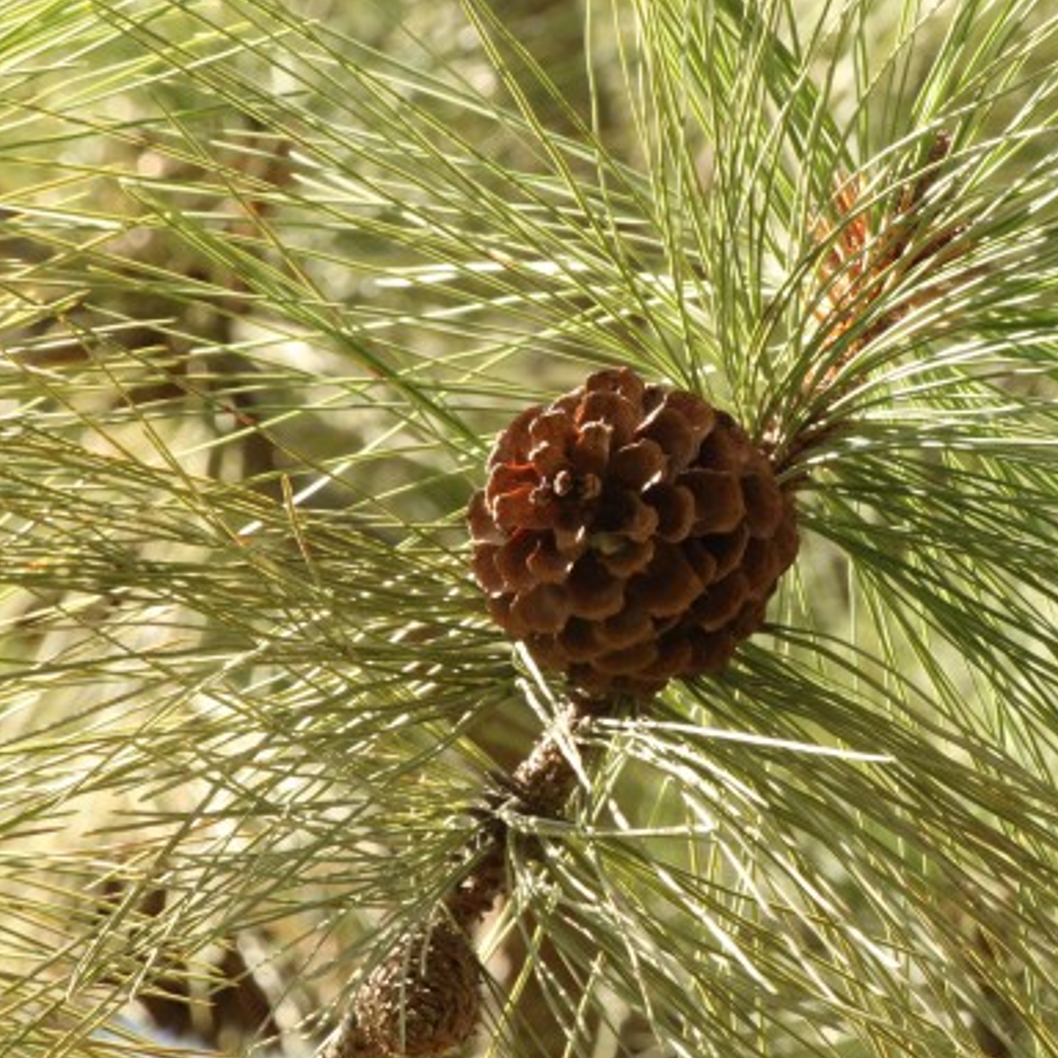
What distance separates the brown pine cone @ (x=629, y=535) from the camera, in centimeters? approximately 78.7cm
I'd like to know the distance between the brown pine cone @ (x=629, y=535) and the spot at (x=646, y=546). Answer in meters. approximately 0.004m
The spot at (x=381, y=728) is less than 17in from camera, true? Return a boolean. false
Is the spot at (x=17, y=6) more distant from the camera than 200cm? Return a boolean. false
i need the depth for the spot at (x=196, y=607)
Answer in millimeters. approximately 781mm
